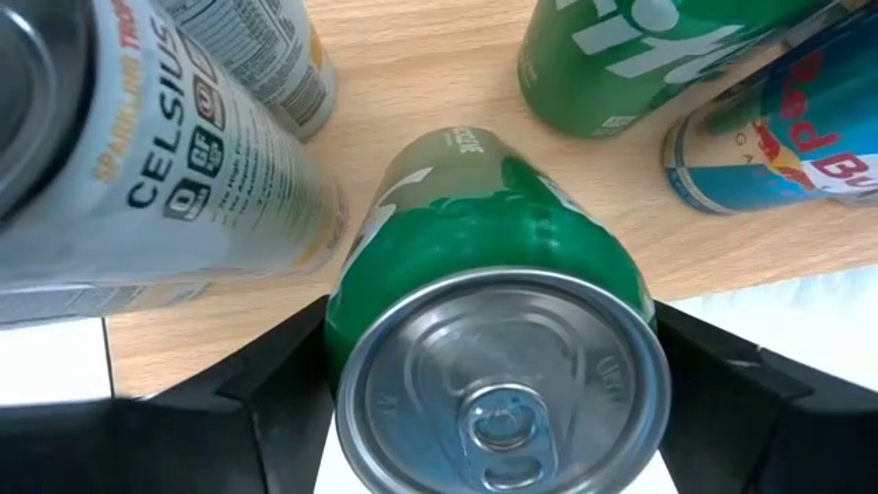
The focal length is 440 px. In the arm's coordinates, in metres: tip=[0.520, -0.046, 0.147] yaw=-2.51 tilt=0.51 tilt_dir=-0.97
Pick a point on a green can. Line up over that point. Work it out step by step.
Green can: pixel (495, 297)
Spot straight below the gripper: (476, 321)
Gap right in the image ~ -0.001 m
Gap up in the image ~ 0.005 m
Image right, in the arm's axes = (cos(yaw), sin(yaw)) = (cos(-2.51), sin(-2.51)) = (-0.807, -0.590)
Image up, in the arm's axes = (-sin(yaw), cos(yaw)) = (0.590, -0.807)
Move = gap right * image right + gap up * image up = -0.001 * (-0.807, -0.590) + 0.005 * (0.590, -0.807) = (0.004, -0.003) m
Goal = tip + move = (0.520, -0.046) + (0.004, -0.003) = (0.524, -0.049) m
Length of the move = sqrt(0.004**2 + (-0.003)**2) = 0.005 m
Lined up before moving (within 0.02 m)? 0.005 < 0.02, so yes
